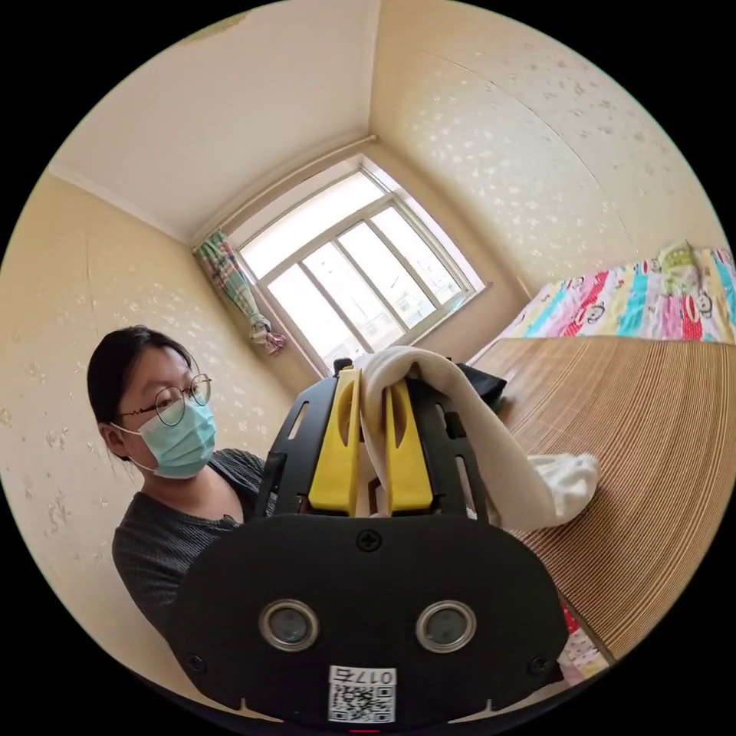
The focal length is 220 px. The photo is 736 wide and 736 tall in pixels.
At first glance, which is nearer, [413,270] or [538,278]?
[538,278]

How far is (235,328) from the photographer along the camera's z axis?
168.2cm

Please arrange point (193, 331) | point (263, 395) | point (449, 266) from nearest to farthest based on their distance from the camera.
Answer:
point (193, 331)
point (263, 395)
point (449, 266)

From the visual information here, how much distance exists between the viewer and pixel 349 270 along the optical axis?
1.94 metres

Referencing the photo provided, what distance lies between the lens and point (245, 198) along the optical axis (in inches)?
61.10

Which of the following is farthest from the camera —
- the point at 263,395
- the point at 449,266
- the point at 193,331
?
the point at 449,266

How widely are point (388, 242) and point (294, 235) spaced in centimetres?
98.1

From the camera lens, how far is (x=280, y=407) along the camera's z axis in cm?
156.4

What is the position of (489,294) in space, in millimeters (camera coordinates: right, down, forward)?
(1116, -757, 1734)

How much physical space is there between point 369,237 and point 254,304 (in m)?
1.28

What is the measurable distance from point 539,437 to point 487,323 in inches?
58.27

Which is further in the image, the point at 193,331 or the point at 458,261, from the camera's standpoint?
the point at 458,261

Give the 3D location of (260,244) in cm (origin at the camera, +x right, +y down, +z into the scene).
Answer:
(-118.4, -143.9, 193.4)

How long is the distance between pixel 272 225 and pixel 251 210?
0.32 meters

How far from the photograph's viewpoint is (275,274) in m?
1.94

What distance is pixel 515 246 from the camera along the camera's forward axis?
54.47 inches

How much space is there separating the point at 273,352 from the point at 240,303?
537 mm

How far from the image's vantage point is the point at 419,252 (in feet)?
6.33

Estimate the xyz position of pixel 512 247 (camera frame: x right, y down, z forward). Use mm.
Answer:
(1240, -1108, 1422)

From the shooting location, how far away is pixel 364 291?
6.389 feet

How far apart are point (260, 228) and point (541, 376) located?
2769 mm

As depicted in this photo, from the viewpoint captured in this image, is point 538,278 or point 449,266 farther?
point 449,266

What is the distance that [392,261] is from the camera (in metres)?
1.93
